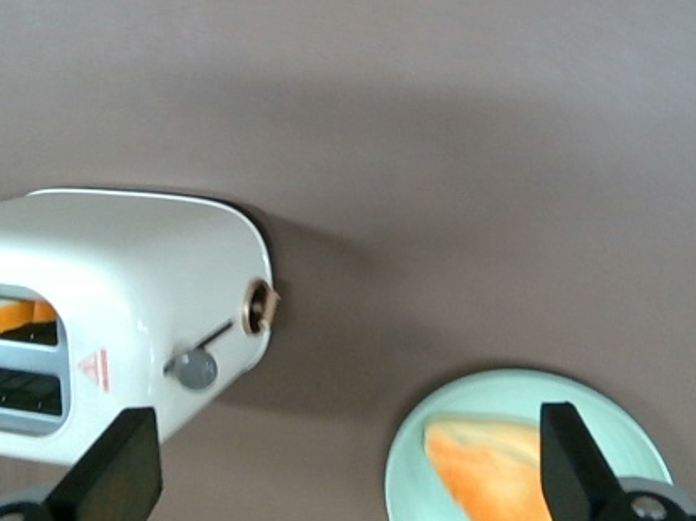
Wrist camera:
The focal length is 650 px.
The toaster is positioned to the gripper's left.
